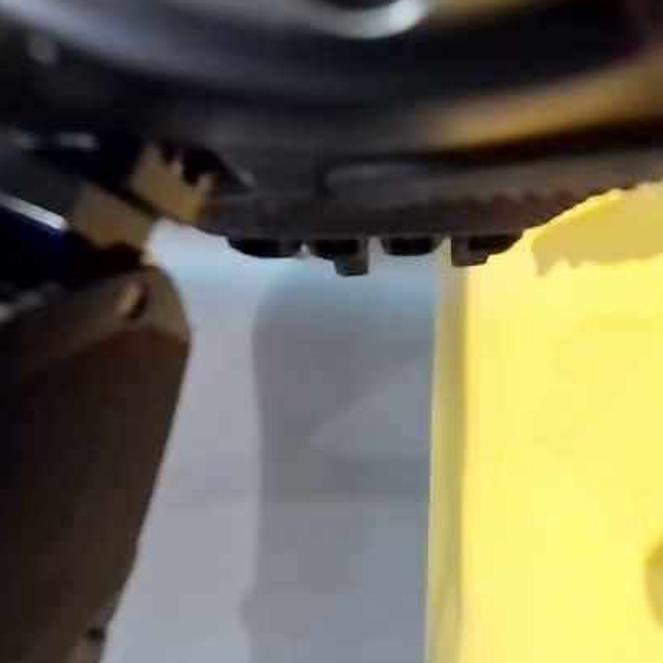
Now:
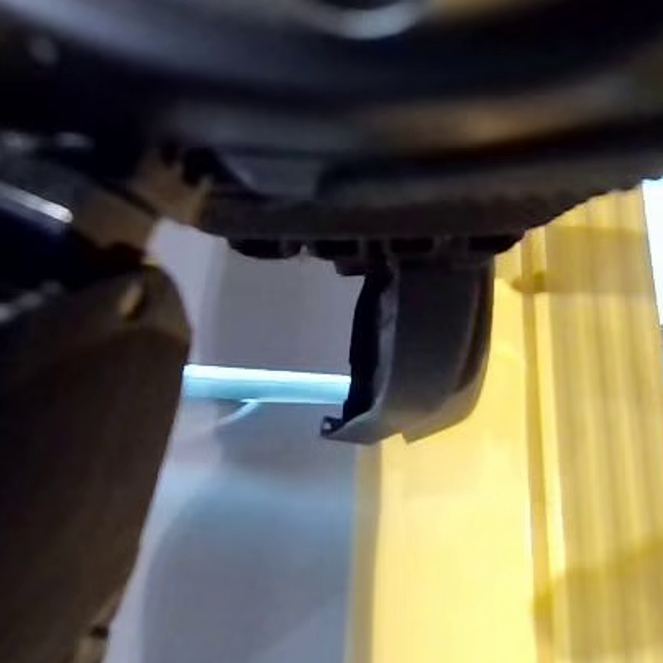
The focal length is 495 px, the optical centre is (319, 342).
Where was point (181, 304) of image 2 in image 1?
on the gripper
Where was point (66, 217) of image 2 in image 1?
moved
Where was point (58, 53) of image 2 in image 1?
on the gripper
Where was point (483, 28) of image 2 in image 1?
on the gripper
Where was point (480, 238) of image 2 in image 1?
on the gripper
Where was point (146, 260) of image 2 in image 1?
on the gripper
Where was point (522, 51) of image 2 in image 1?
on the gripper
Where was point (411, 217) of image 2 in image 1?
on the gripper
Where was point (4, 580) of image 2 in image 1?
on the gripper
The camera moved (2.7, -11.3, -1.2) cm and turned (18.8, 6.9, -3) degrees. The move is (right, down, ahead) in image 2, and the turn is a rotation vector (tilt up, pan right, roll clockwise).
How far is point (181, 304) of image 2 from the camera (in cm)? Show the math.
In image 1: it moves with the camera, so can't triangulate
Depth by eye ≈ 6.3 cm
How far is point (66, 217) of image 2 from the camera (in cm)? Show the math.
In image 1: it moved, so can't triangulate
Depth by eye ≈ 4.9 cm
